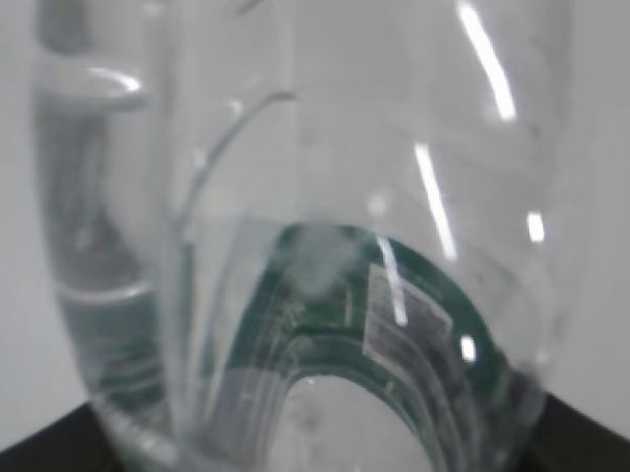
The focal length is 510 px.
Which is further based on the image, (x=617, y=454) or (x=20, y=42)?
(x=20, y=42)

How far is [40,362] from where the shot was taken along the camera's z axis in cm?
30.8

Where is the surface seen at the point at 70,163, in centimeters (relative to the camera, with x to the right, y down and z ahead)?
(-13.9, -4.1, 29.2)

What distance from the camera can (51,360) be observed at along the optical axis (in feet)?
1.044

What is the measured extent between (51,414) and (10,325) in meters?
0.078

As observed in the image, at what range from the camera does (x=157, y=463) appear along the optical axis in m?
0.078

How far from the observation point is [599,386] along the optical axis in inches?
11.15

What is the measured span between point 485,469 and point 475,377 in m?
0.014

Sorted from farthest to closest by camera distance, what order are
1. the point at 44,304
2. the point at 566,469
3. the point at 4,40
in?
the point at 44,304
the point at 4,40
the point at 566,469

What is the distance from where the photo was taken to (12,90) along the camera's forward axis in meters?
0.262

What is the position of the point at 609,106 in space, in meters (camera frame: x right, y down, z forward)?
(0.174, -0.077, 0.299)

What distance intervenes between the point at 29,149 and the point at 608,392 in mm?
343

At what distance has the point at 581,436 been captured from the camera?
7.1 centimetres

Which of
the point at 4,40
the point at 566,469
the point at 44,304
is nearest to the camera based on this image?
the point at 566,469

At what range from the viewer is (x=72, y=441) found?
0.070m

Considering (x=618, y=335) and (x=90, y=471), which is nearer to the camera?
(x=90, y=471)

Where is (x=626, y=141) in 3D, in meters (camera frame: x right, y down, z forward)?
(0.180, -0.055, 0.294)

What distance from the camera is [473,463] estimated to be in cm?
8.6

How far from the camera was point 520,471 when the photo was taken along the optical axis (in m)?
0.066

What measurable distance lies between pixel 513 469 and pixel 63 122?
0.978ft

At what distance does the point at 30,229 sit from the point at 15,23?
108 millimetres

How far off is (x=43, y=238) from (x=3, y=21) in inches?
4.54

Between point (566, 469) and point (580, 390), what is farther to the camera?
point (580, 390)
